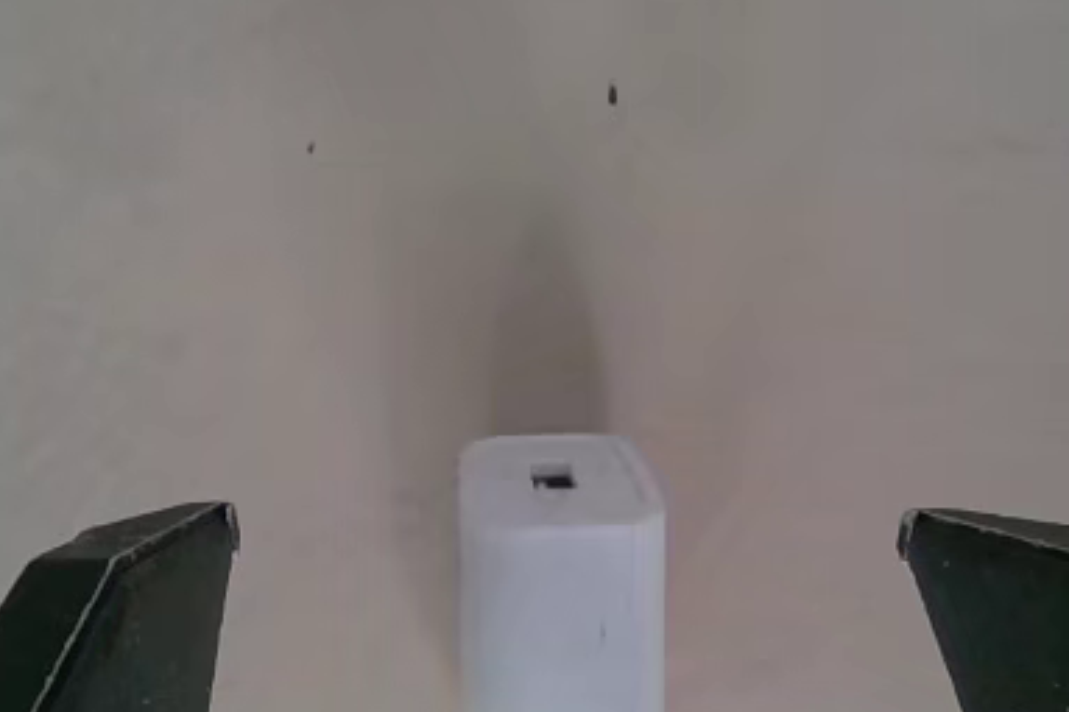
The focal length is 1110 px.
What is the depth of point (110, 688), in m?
0.07
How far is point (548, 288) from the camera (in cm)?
14.2
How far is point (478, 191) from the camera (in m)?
0.14
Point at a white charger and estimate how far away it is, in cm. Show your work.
Position in the image: (562, 512)
Edges: (464, 691), (662, 691)
Size in pixels = 662 - 464 = 198 px
Actual size ~ 2.3 cm
Depth = focal length * actual size / size in pixels = 1110 * 2.3 / 198 = 12.9 cm
